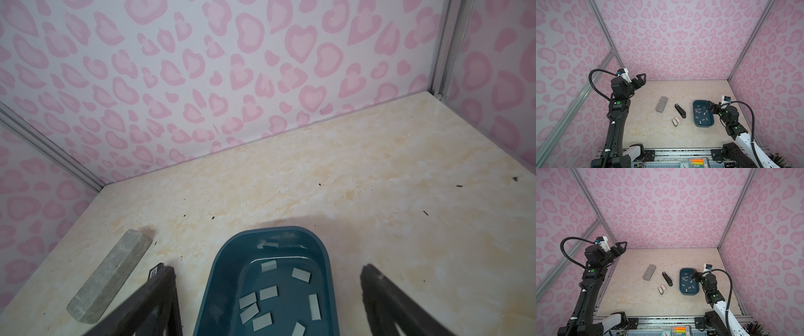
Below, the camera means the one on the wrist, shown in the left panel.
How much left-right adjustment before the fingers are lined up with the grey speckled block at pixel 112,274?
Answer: 305 mm left
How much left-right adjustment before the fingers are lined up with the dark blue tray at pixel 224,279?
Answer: 61 mm left
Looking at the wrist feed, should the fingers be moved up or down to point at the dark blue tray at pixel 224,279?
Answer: down
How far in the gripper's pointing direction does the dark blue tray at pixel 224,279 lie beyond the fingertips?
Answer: about 117 mm
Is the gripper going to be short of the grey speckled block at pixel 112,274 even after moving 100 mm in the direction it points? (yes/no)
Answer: yes
